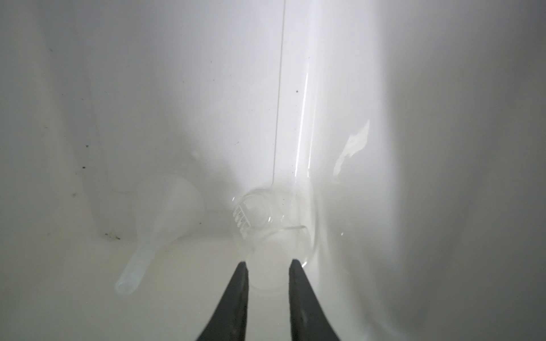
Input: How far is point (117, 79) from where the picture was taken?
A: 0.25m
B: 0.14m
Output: B
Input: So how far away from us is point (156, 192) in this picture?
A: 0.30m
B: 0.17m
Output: B
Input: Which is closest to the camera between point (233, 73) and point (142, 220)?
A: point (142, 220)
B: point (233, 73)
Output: B
